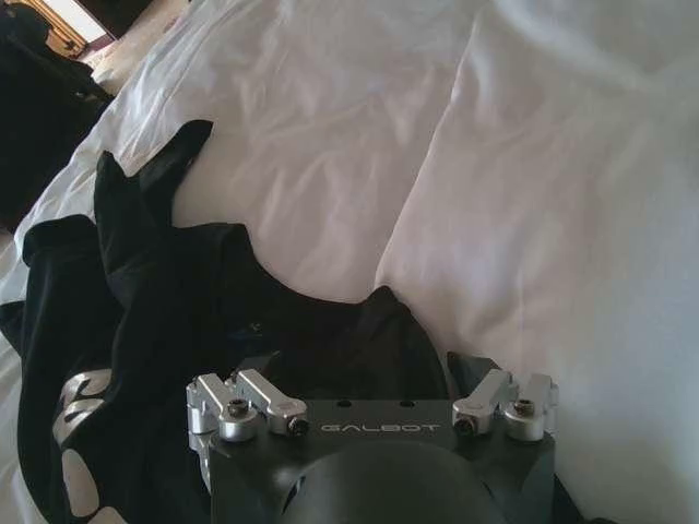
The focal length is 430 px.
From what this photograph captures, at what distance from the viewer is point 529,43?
0.298 m

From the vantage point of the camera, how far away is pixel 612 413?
160 mm

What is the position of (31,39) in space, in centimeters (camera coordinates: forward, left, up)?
(264.8, 194.5, 140.7)

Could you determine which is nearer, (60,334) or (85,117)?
(60,334)

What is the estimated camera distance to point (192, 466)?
0.761ft

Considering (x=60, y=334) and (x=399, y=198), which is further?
(x=60, y=334)

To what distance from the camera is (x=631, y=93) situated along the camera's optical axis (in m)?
0.234

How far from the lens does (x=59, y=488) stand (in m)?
0.241

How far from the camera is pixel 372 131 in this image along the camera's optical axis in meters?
0.341

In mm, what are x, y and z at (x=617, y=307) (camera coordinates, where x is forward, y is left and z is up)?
(176, -113, -17)

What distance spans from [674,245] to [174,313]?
28.5 cm

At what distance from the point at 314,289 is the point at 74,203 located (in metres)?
0.426

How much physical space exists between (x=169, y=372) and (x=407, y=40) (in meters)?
0.330

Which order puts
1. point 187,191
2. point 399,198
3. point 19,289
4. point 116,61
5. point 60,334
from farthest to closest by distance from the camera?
1. point 116,61
2. point 19,289
3. point 187,191
4. point 60,334
5. point 399,198

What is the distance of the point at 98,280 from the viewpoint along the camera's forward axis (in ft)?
1.246

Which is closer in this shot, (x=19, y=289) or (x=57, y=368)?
(x=57, y=368)

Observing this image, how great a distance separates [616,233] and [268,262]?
0.224 meters

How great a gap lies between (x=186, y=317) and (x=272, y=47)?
0.349m

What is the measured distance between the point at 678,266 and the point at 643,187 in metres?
0.048

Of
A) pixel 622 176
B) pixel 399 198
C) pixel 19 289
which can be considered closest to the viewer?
pixel 622 176

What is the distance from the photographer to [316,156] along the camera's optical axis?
1.182 ft

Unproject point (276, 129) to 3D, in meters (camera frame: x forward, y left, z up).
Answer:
(0.412, 0.065, 0.131)

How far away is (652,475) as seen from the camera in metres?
0.146
